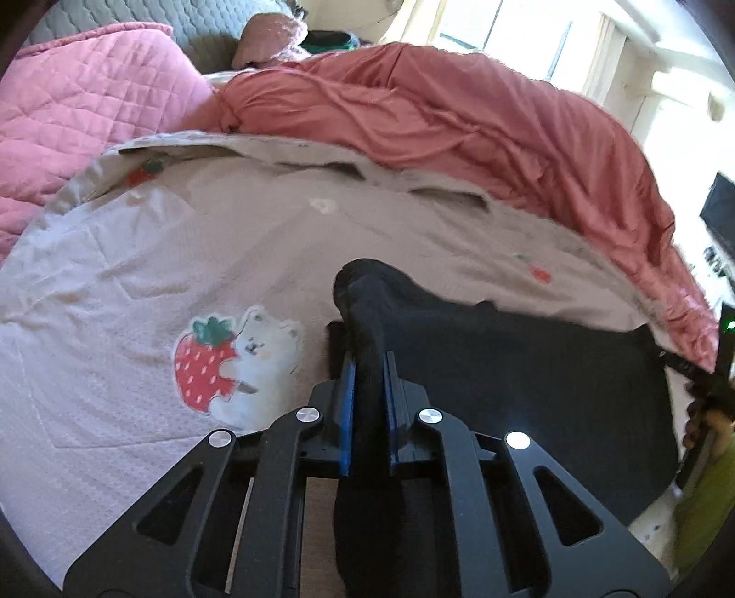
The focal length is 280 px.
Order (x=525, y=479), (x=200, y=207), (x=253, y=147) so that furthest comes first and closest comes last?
(x=253, y=147), (x=200, y=207), (x=525, y=479)

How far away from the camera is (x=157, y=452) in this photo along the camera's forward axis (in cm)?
10.5

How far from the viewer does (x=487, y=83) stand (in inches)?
15.62

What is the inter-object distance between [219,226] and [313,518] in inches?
10.03

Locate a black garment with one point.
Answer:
(528, 368)

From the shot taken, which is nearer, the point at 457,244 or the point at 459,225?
the point at 457,244

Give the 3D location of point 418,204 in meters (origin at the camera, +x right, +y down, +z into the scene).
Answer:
(0.076, -0.132, 0.402)

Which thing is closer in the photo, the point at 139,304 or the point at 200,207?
the point at 139,304

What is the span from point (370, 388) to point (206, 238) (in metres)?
0.209

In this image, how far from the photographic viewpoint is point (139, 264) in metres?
0.185

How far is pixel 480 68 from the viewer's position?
38.6 centimetres

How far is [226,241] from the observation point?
23.3 cm

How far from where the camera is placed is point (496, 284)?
310 millimetres

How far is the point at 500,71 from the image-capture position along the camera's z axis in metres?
0.378

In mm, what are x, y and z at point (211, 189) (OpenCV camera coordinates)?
(-181, -122, 278)

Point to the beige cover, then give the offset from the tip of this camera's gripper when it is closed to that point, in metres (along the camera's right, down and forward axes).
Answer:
(230, 239), offset (-0.126, -0.085, 0.106)

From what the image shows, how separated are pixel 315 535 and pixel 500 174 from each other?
611 millimetres

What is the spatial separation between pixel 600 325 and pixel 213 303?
49.4 centimetres

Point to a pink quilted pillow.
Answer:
(69, 115)

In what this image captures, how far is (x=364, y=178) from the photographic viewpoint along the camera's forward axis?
41.2 centimetres
